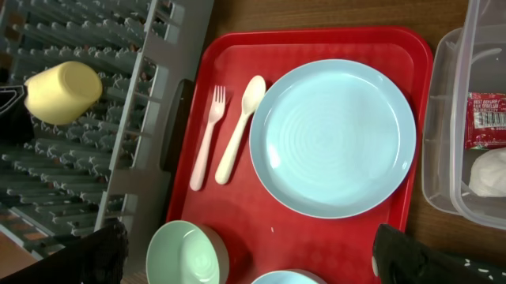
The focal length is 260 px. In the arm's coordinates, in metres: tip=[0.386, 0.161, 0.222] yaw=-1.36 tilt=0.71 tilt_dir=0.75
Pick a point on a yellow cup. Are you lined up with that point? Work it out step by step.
Yellow cup: pixel (64, 87)
Spot straight below the gripper: (328, 201)
Error right in the image ≈ -0.318 m
Error up in the image ≈ 0.145 m
Image right, in the arm's axes = (cos(yaw), sin(yaw)) = (cos(-1.36), sin(-1.36)) = (0.209, -0.978)
Image up, in the arm's axes = (-sin(yaw), cos(yaw)) = (0.978, 0.209)
Move = error right × image right + error up × image up = -0.318 × (0.209, -0.978) + 0.145 × (0.978, 0.209) = (0.075, 0.341) m
Goal = tip + move = (0.386, 0.161) + (0.075, 0.341) = (0.461, 0.502) m
Distance to move = √(0.075² + 0.341²) = 0.349 m
Lined up (within 0.02 m)? 0.349 ≥ 0.02, so no
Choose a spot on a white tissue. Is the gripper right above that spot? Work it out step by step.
White tissue: pixel (487, 182)
Spot straight below the gripper: (328, 201)
Error right in the image ≈ 0.136 m
Error up in the image ≈ 0.021 m
Image right, in the arm's axes = (cos(yaw), sin(yaw)) = (cos(-1.36), sin(-1.36)) = (0.209, -0.978)
Image up, in the arm's axes = (-sin(yaw), cos(yaw)) = (0.978, 0.209)
Move = error right × image right + error up × image up = 0.136 × (0.209, -0.978) + 0.021 × (0.978, 0.209) = (0.049, -0.129) m
Goal = tip + move = (0.386, 0.161) + (0.049, -0.129) = (0.435, 0.032) m
Distance to move = √(0.049² + (-0.129)²) = 0.138 m
Lined up (within 0.02 m)? 0.138 ≥ 0.02, so no
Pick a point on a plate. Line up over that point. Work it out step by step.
Plate: pixel (333, 132)
Spot straight below the gripper: (328, 201)
Error right in the image ≈ 0.008 m
Error up in the image ≈ 0.079 m
Image right, in the arm's axes = (cos(yaw), sin(yaw)) = (cos(-1.36), sin(-1.36)) = (0.209, -0.978)
Image up, in the arm's axes = (-sin(yaw), cos(yaw)) = (0.978, 0.209)
Move = error right × image right + error up × image up = 0.008 × (0.209, -0.978) + 0.079 × (0.978, 0.209) = (0.079, 0.009) m
Goal = tip + move = (0.386, 0.161) + (0.079, 0.009) = (0.465, 0.170) m
Distance to move = √(0.079² + 0.009²) = 0.080 m
Lined up to begin with (within 0.02 m)? 0.080 ≥ 0.02, so no
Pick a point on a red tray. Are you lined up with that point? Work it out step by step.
Red tray: pixel (277, 240)
Spot straight below the gripper: (328, 201)
Error right in the image ≈ -0.066 m
Error up in the image ≈ -0.049 m
Image right, in the arm's axes = (cos(yaw), sin(yaw)) = (cos(-1.36), sin(-1.36)) = (0.209, -0.978)
Image up, in the arm's axes = (-sin(yaw), cos(yaw)) = (0.978, 0.209)
Move = error right × image right + error up × image up = -0.066 × (0.209, -0.978) + (-0.049) × (0.978, 0.209) = (-0.062, 0.054) m
Goal = tip + move = (0.386, 0.161) + (-0.062, 0.054) = (0.324, 0.215) m
Distance to move = √((-0.062)² + 0.054²) = 0.082 m
Lined up (within 0.02 m)? 0.082 ≥ 0.02, so no
